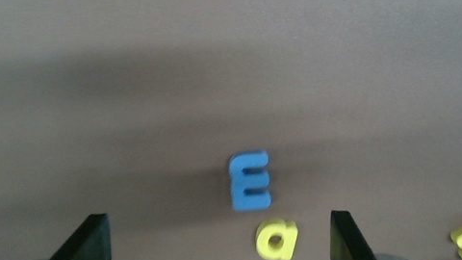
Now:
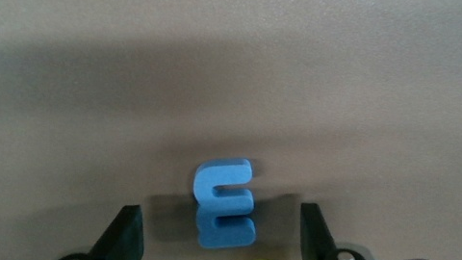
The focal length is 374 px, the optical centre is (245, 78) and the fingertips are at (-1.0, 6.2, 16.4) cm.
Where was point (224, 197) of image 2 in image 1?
[249, 176]
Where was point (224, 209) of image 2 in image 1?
[249, 184]
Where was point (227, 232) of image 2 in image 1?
[252, 199]
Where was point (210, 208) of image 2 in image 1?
[239, 183]
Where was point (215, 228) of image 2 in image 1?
[243, 196]
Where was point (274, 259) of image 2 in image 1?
[285, 217]
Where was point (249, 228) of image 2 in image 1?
[267, 196]
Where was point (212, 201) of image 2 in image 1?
[241, 178]
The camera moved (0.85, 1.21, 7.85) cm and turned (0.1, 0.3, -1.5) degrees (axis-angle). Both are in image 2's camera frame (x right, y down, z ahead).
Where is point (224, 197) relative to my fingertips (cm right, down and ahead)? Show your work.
Match in image 1: (249, 176)
Lens distortion: small
Corrected for the turn = (249, 176) rotated by (-0.1, -0.3, 1.5) degrees = (244, 177)
Disparity in x = 244 - 224 = 20 px
Pixels from centre = 244 - 245 = -1 px
Depth = (focal length · move right - pixels from centre · move ahead) / disparity = (374 · 0.85 - (-1) · 7.85) / 20 = (317.9 - (-7.85)) / 20 = 325.75 / 20 = 16.3 cm
Right of the camera = (x - centre x) · depth / focal length = (224 - 245) · 16.3 / 374 = -0.9 cm
Down from the camera = (y - centre y) · depth / focal length = (197 - 78) · 16.3 / 374 = 5.2 cm
From the fingertips = (right, down, depth) - fingertips = (-0.9, 5.2, 16.3) - (-1.0, 6.2, 16.4) = (0.1, -1.0, -0.1) cm
Is that point where the fingertips would close? maybe
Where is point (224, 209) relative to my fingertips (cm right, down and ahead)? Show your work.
Match in image 1: (249, 184)
Lens distortion: small
Corrected for the turn = (249, 184) rotated by (-0.1, -0.3, 1.5) degrees = (244, 185)
Disparity in y = 185 - 209 = -24 px
Pixels from centre = 185 - 78 = 107 px
Depth = (focal length · move down - pixels from centre · move ahead) / disparity = (374 · 1.21 - 107 · 7.85) / (-24) = (452.54 - 839.95) / (-24) = -387.41 / (-24) = 16.1 cm
Right of the camera = (x - centre x) · depth / focal length = (224 - 245) · 16.1 / 374 = -0.9 cm
Down from the camera = (y - centre y) · depth / focal length = (209 - 78) · 16.1 / 374 = 5.6 cm
From the fingertips = (right, down, depth) - fingertips = (-0.9, 5.6, 16.1) - (-1.0, 6.2, 16.4) = (0.1, -0.6, -0.3) cm
Is that point where the fingertips would close? yes
